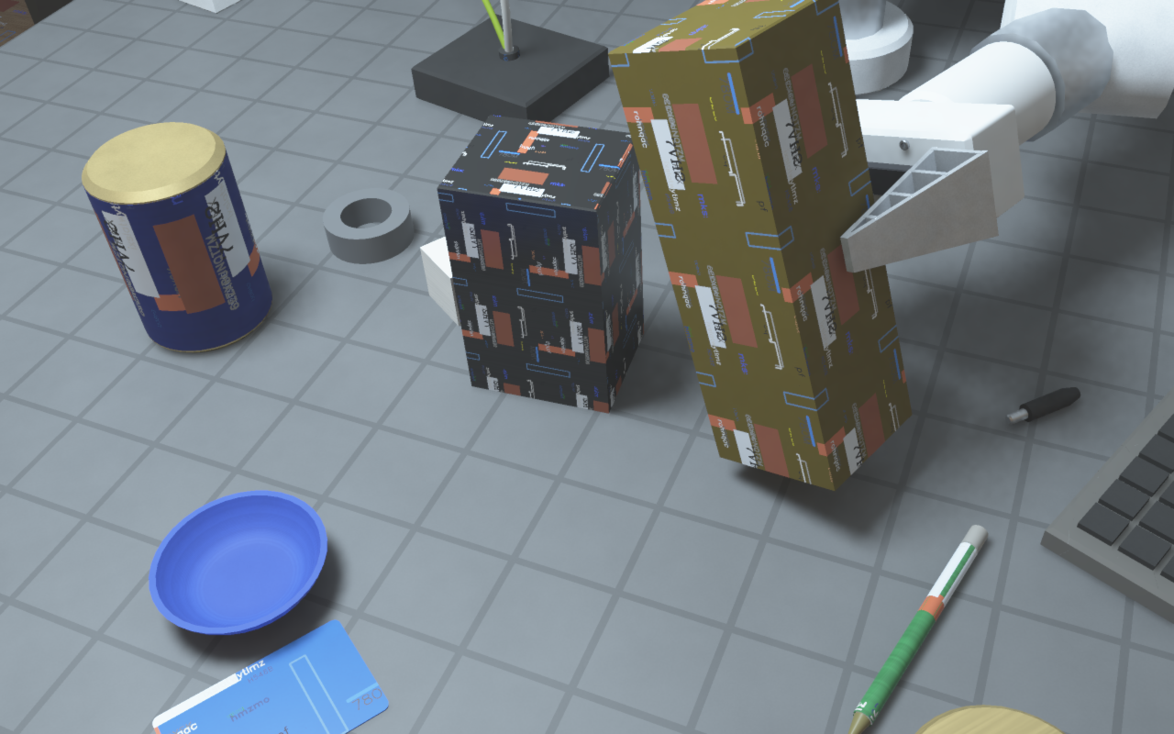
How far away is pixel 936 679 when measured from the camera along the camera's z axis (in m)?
0.469

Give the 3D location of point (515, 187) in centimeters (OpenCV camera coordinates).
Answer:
(-3.3, -8.2, 51.8)

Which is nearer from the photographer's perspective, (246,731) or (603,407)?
(246,731)

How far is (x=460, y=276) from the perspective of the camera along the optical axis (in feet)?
1.826

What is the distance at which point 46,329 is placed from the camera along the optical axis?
0.667 metres

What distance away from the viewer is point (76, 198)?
76.6 centimetres

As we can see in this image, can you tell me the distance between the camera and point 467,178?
0.526 meters

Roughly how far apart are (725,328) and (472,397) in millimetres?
169

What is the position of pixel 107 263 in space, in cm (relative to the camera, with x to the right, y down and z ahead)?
(-30.1, -6.5, 71.1)

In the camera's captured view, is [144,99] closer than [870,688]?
No

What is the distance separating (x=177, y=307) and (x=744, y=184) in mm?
336

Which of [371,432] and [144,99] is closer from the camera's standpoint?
[371,432]

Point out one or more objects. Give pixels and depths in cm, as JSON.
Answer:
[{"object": "box", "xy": [547, 259], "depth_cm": 53.1}, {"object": "card", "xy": [287, 693], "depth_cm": 48.1}]

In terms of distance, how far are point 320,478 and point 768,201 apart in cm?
27.1

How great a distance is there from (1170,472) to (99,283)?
60.3cm

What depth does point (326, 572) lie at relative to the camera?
52.7cm

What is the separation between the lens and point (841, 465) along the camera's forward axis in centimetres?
49.9

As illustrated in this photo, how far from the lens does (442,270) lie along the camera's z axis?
0.630m
